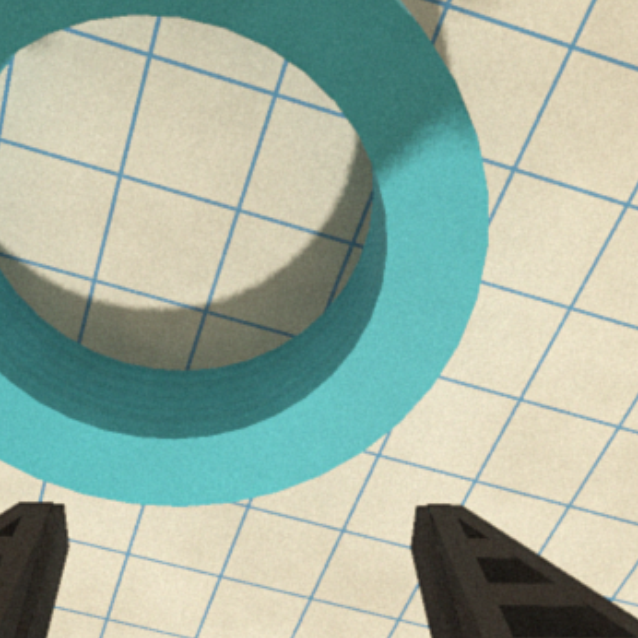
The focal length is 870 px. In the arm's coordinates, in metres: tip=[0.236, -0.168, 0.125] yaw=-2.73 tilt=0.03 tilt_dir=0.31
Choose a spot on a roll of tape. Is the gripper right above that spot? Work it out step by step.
Roll of tape: pixel (83, 393)
Spot straight below the gripper: (253, 271)
Gap right in the picture ≈ -0.033 m
Gap up in the picture ≈ -0.020 m
Picture right, in the arm's axes = (cos(yaw), sin(yaw)) = (cos(-2.73), sin(-2.73)) = (-0.916, -0.400)
Picture up, in the arm's axes = (-sin(yaw), cos(yaw)) = (0.400, -0.916)
Move = gap right × picture right + gap up × picture up = -0.033 × (-0.916, -0.400) + (-0.020) × (0.400, -0.916) = (0.022, 0.032) m
New position = tip + move = (0.236, -0.168) + (0.022, 0.032) = (0.258, -0.136) m
Distance to move = √(0.022² + 0.032²) = 0.039 m
Lined up (within 0.02 m)? 0.039 ≥ 0.02, so no
